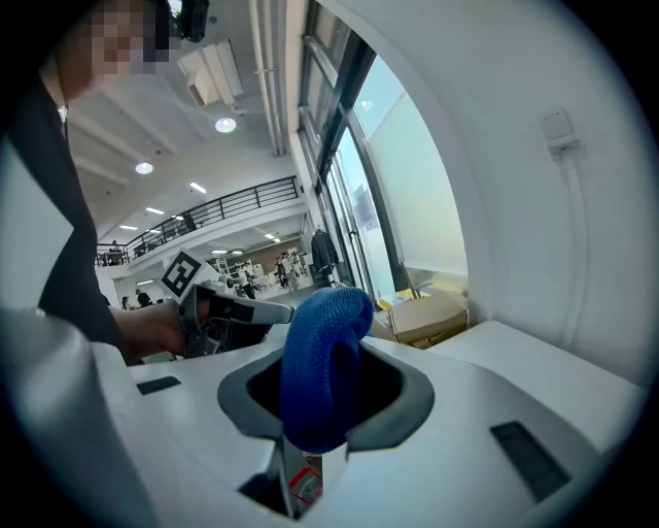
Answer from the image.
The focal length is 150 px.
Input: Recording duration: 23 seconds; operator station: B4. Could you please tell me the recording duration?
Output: The recording duration is 23 seconds.
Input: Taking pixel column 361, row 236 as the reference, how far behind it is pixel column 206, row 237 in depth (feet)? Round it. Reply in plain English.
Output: Along the optical axis, pixel column 206, row 237 is offset behind pixel column 361, row 236 by 7 ft.
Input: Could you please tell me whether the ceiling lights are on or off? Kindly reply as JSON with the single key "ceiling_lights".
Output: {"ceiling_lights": "on"}
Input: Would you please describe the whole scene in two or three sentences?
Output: A looped piece of blue textured fabric is in the foreground, surrounded by white and dark grey parts of the device. A person in dark clothing stands on the left, with a hand near another device that carries a black-and-white square marker. Behind them is a bright, high-ceilinged indoor space with an upper level, tall windows and a cardboard box near the glass.
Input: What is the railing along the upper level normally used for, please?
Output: Keeping people from falling
